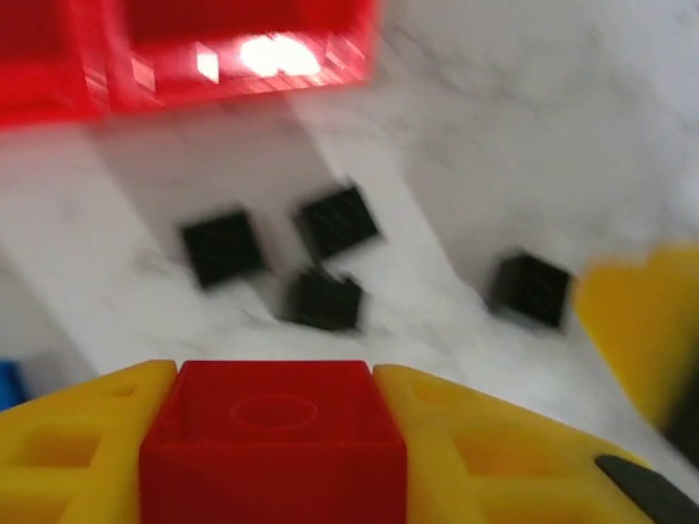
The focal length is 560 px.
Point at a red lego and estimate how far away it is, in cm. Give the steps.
Pixel: (272, 452)
Edge pixels: (139, 462), (406, 462)
Size in pixels = 406 - 139 = 267 px
True size: about 3.1 cm
Depth = focal length * true size / size in pixels = 560 * 3.1 / 267 = 6.5 cm
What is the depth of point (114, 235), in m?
0.252
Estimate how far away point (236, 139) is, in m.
0.274
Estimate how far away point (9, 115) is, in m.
0.222
